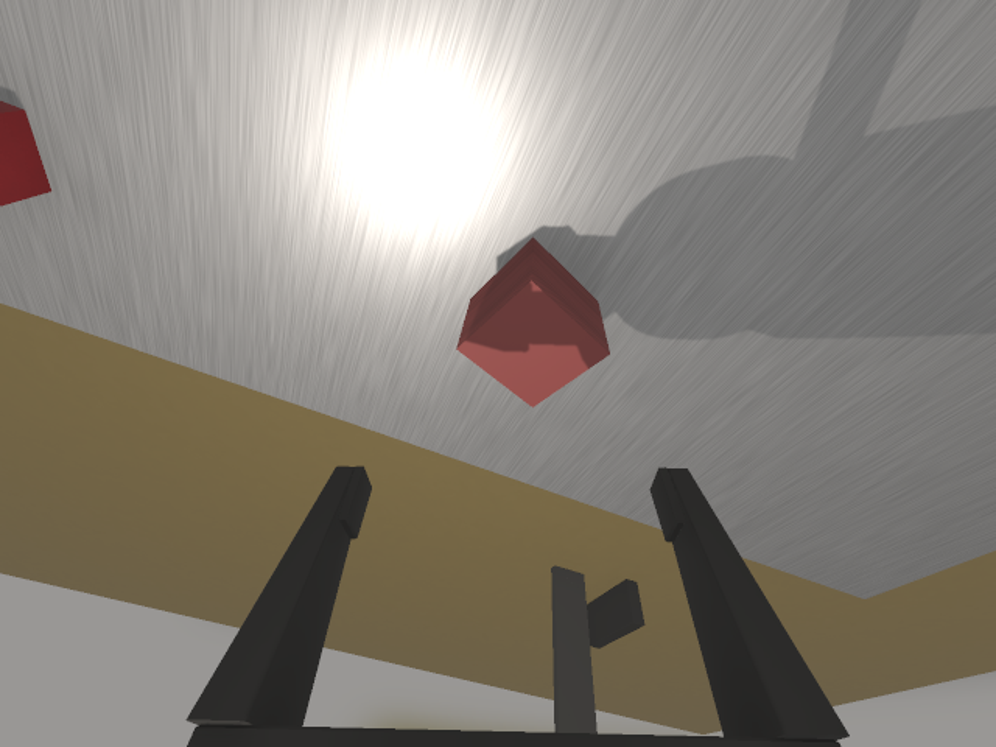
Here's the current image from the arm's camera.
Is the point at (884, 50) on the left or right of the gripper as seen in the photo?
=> right
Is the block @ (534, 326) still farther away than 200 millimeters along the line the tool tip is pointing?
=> no
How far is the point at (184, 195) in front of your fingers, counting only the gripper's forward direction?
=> 130 millimeters
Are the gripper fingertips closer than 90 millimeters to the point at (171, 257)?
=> no
